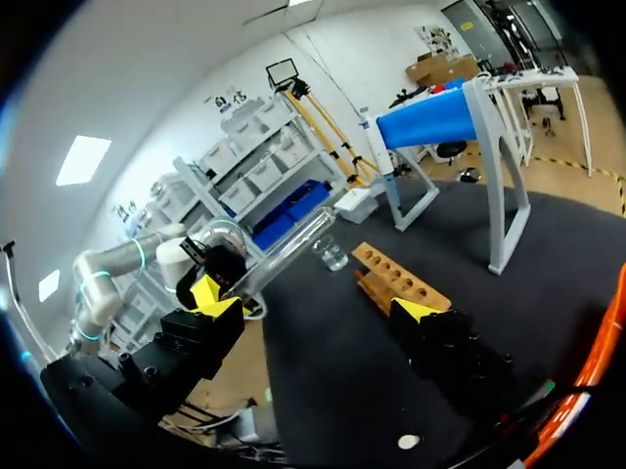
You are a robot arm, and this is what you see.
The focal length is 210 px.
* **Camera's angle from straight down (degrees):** 68
